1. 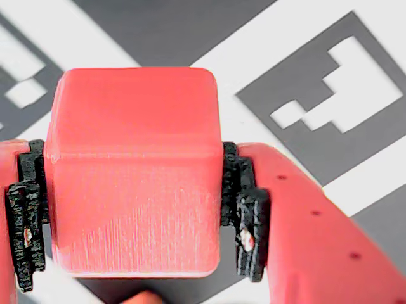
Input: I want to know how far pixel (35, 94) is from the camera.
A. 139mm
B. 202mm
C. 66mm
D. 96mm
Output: D.
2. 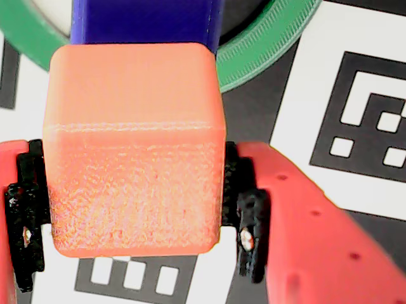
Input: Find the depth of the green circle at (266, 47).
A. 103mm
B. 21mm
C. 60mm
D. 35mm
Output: A.
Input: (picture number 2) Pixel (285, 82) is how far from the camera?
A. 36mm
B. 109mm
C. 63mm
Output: B.
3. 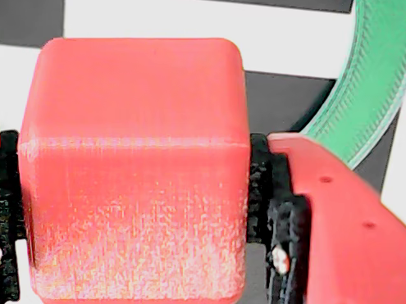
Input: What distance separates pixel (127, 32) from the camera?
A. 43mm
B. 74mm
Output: B.
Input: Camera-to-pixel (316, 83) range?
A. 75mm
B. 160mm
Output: A.
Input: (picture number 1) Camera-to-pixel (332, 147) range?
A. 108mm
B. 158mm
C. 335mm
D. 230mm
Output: A.
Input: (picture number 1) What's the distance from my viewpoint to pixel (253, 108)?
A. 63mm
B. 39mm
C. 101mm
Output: C.
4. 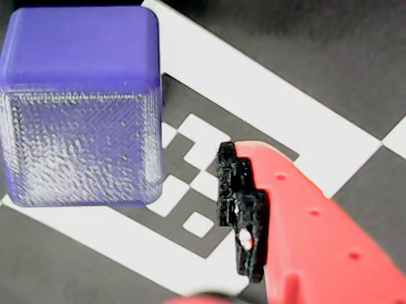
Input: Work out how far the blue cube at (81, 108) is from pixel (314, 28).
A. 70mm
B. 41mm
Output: B.
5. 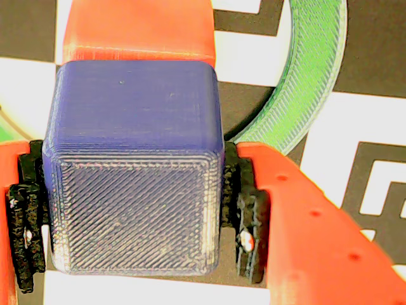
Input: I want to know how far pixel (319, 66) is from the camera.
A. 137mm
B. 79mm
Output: B.
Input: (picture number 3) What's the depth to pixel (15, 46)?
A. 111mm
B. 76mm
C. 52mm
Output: B.
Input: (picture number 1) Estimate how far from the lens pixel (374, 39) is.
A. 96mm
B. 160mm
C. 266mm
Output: A.
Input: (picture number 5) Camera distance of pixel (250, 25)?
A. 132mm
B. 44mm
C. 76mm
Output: C.
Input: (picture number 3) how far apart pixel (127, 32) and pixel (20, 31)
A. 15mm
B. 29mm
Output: A.
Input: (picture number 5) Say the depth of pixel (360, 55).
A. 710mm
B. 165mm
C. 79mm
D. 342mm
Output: C.
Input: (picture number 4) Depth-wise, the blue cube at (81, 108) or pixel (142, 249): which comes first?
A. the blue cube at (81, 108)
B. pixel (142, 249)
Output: A.
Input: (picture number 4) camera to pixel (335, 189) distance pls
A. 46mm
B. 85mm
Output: B.
